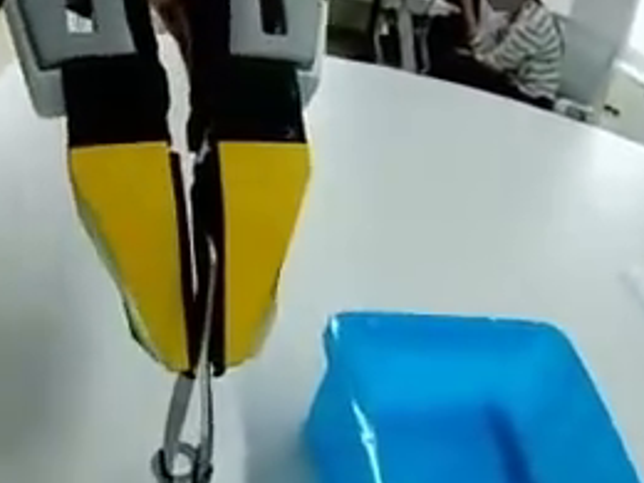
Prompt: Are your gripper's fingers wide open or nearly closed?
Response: Nearly closed

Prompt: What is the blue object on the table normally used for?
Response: It is normally used for holding or storing small items.

Prompt: How far does the camera sit from the spot at pixel (551, 276)? No need to be exact.
Response: 38 centimeters.

Prompt: The spot at pixel (335, 187) or the container seen at (523, 412): which one is nearer the camera?
Response: The container seen at (523, 412).

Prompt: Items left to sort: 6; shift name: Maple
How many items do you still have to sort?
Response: 6 items

Prompt: How much extra distance from the camera does the spot at pixel (526, 258) have compared with the spot at pixel (295, 204)? No need to be exact.
Response: 28 centimeters.

Prompt: Taking 10 centimeters as the threshold, is the spot at pixel (409, 350) beyond it from the camera?
Response: Yes.

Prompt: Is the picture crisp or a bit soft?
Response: The picture is a bit soft and blurry.

